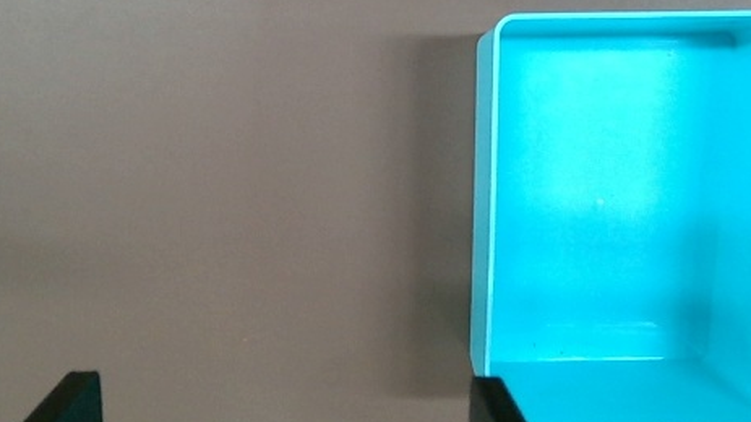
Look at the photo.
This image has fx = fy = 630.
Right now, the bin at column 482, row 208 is 14.3 inches from the gripper tips.
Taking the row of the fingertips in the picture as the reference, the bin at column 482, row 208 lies above it.
